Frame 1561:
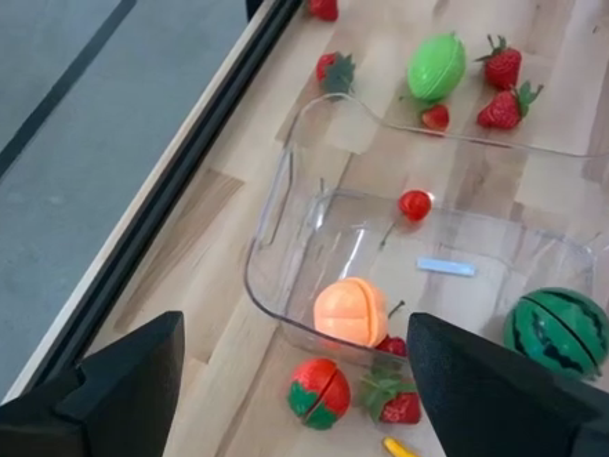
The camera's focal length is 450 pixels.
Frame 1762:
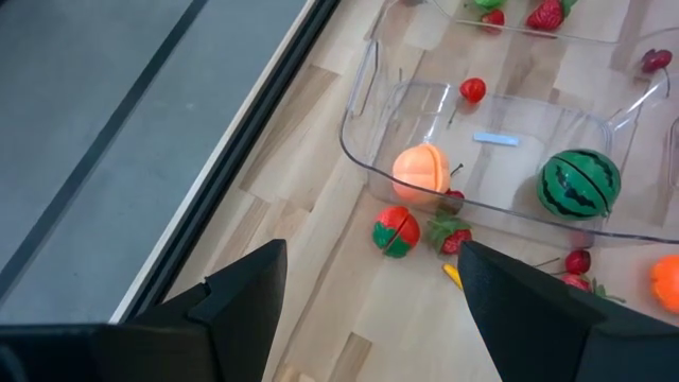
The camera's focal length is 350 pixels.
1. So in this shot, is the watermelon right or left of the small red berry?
right
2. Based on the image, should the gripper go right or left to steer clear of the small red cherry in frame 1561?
left
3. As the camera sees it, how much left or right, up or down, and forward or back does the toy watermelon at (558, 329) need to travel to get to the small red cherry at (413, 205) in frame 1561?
60 mm to the left / 88 mm up / 91 mm forward
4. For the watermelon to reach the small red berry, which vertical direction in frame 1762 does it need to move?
up
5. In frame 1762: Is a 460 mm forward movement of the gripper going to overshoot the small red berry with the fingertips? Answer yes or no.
yes
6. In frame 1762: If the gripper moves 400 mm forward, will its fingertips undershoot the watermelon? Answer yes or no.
no
